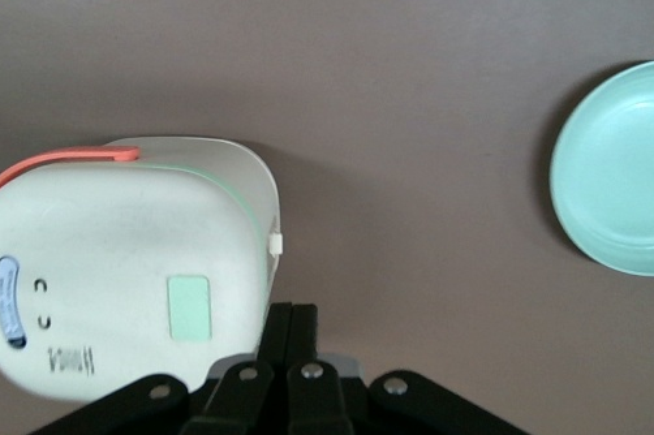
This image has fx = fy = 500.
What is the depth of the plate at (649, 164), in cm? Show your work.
Physical size ≈ 19.6 cm
Edges: (644, 63), (644, 275)
Apparent size = 275 - 63 = 212 px
Depth = focal length * physical size / apparent size = 500 * 19.6 / 212 = 46.2 cm
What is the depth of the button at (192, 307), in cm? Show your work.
Physical size ≈ 2.5 cm
Edges: (169, 309), (210, 307)
Apparent size = sqrt((210 - 169)^2 + (309 - 307)^2) = 41 px
Depth = focal length * physical size / apparent size = 500 * 2.5 / 41 = 30.5 cm
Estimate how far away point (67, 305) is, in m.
0.31
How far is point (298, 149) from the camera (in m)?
0.47
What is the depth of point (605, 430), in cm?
51.1
